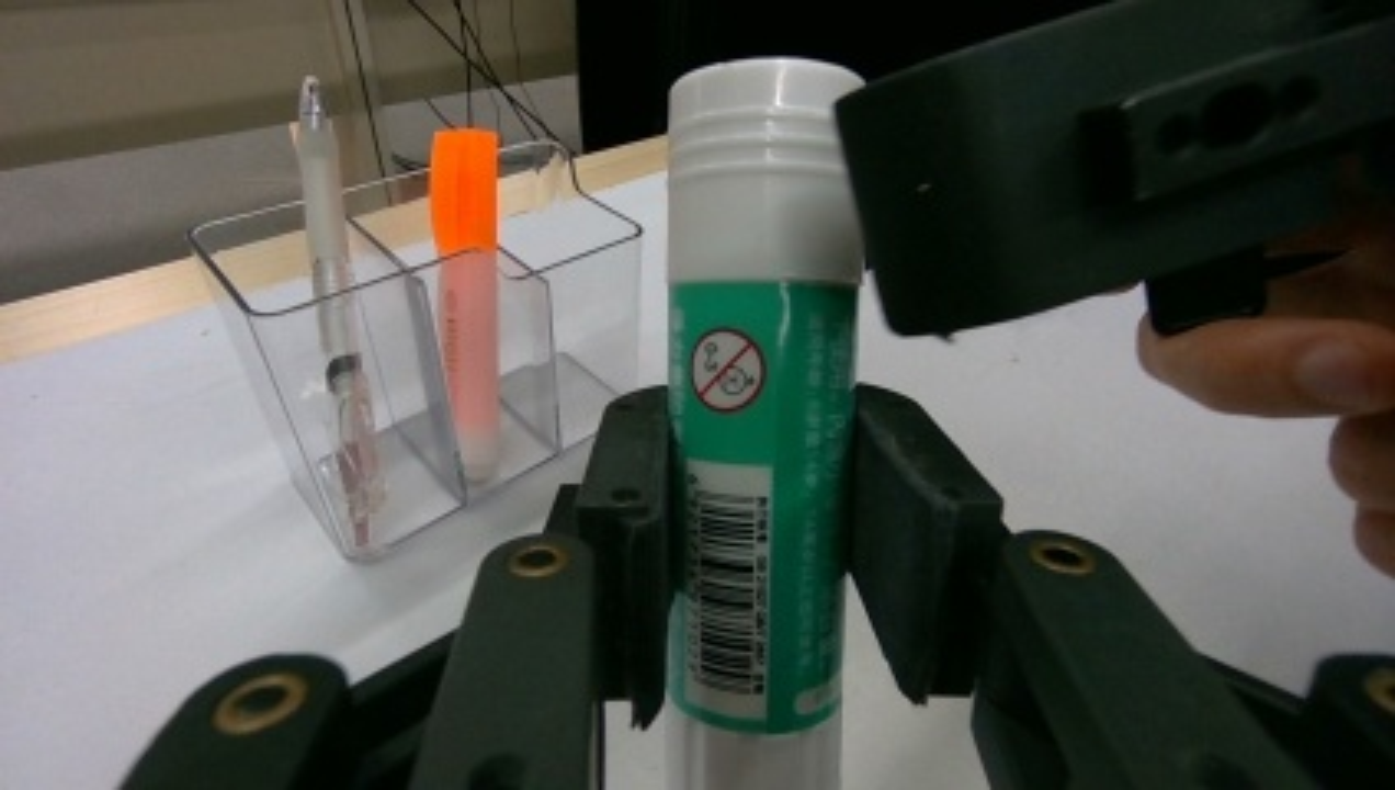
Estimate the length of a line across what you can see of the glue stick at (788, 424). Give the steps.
Real size ≈ 2.1 cm
Edges: (674, 424), (851, 425)
Size in pixels = sqrt((851 - 674)^2 + (425 - 424)^2) = 177 px
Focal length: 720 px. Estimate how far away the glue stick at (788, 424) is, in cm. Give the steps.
Depth = focal length * real size / size in pixels = 720 * 2.1 / 177 = 8.5 cm
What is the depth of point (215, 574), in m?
0.234
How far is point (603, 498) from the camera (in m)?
0.067
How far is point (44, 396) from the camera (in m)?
0.292
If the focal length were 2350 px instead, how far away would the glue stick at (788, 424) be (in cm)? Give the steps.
Depth = focal length * real size / size in pixels = 2350 * 2.1 / 177 = 27.9 cm
